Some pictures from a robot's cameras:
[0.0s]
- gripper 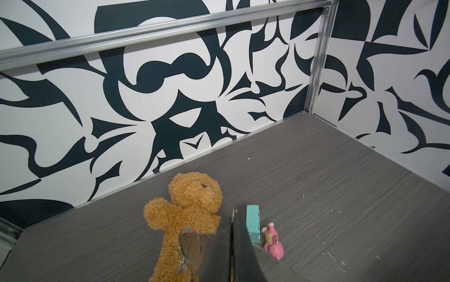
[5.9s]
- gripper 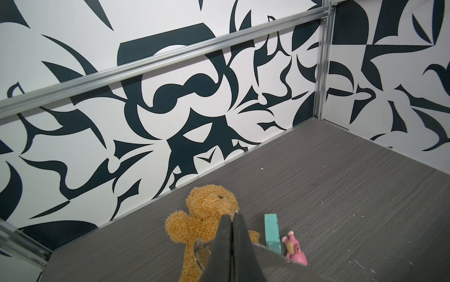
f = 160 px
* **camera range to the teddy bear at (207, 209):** 383 mm.
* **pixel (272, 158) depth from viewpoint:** 629 mm.
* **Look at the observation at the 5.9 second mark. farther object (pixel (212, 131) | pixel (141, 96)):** Pixel (212, 131).
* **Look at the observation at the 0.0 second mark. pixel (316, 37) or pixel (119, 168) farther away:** Pixel (316, 37).
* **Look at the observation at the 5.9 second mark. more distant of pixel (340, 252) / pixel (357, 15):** Pixel (357, 15).
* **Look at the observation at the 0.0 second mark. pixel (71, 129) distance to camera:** 436 mm.
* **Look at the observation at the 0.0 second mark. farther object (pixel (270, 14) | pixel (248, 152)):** Pixel (248, 152).
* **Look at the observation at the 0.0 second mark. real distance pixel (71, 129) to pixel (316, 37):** 898 mm.
